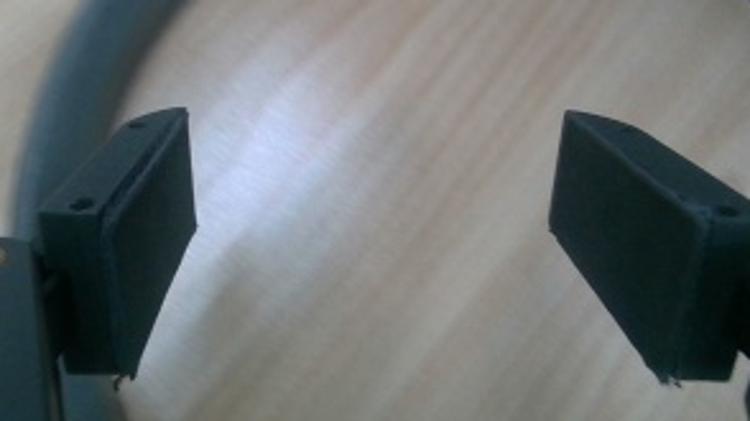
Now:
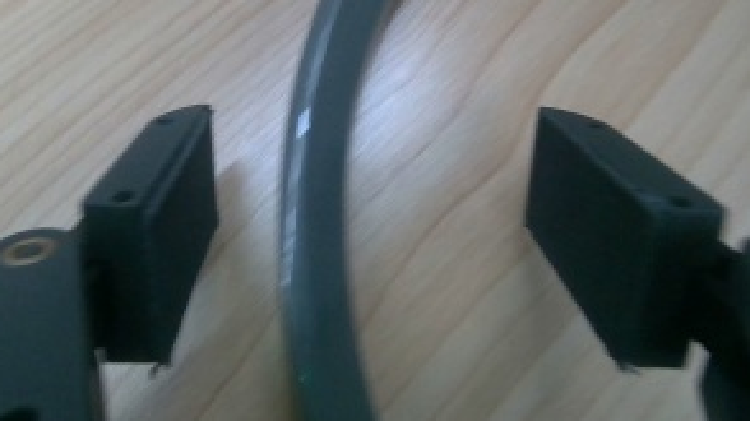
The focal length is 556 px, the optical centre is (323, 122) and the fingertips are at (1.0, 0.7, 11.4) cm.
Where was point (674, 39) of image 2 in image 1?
[372, 58]
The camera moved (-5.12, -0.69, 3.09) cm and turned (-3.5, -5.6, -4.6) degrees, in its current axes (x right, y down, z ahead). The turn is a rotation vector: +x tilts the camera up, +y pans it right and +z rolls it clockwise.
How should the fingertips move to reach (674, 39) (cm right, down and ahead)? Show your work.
Match in image 1: (372, 58)
Lens distortion: small
Without the rotation = (372, 58) rotated by (3.5, 5.6, 4.6) degrees = (435, 29)
Parallax in x = 435 - 674 = -239 px
Pixels from centre = 435 - 323 = 112 px
Depth = (focal length × move right - pixels from centre × move ahead) / parallax = (556 × (-5.12) - 112 × 3.09) / (-239) = (-2846.72 - 346.08) / (-239) = -3192.8 / (-239) = 13.4 cm
Right of the camera = (x - centre x) × depth / focal length = (674 - 323) × 13.4 / 556 = 8.5 cm
Down from the camera = (y - centre y) × depth / focal length = (39 - 122) × 13.4 / 556 = -2.0 cm
Offset = (right, down, depth) - fingertips = (8.5, -2.0, 13.4) - (1.0, 0.7, 11.4) = (7.5, -2.7, 2.0) cm
Is that point where the fingertips would close? no
